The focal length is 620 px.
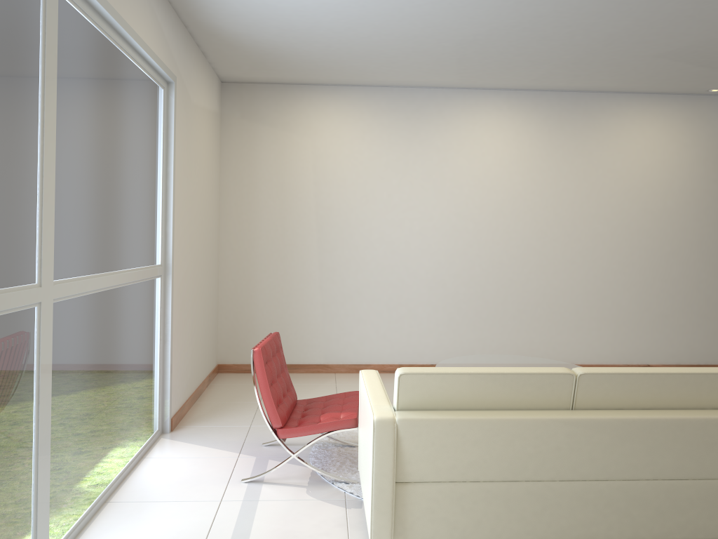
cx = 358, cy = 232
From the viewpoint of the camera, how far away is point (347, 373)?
22.5 feet

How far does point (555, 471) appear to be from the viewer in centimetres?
267

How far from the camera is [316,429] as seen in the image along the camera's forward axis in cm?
375

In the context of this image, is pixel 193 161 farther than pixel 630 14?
Yes

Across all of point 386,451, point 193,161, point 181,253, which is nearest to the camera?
point 386,451

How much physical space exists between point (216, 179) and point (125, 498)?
370 centimetres

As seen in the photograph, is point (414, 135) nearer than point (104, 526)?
No

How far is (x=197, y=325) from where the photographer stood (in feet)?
18.6

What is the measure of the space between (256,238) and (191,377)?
1854mm

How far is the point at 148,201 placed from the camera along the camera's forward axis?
14.0 ft

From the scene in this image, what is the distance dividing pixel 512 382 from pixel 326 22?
336cm

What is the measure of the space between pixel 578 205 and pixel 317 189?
296 centimetres

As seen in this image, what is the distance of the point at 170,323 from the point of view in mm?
4689

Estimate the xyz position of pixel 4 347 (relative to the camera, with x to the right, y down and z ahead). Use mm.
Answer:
(-1351, 438, 2366)

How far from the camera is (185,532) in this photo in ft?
10.2

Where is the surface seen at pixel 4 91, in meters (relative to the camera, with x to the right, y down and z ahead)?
(-1.34, -0.53, 2.34)

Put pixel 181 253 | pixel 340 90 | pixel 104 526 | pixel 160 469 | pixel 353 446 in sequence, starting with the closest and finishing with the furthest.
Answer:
pixel 104 526, pixel 160 469, pixel 353 446, pixel 181 253, pixel 340 90

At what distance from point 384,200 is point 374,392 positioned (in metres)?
4.10

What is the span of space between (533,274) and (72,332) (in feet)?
17.1

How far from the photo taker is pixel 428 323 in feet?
22.7

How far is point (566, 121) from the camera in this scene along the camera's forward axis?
7.04m

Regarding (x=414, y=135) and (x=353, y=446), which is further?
(x=414, y=135)

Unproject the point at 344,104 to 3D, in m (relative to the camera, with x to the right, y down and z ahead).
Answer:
(-0.16, -1.42, 6.90)
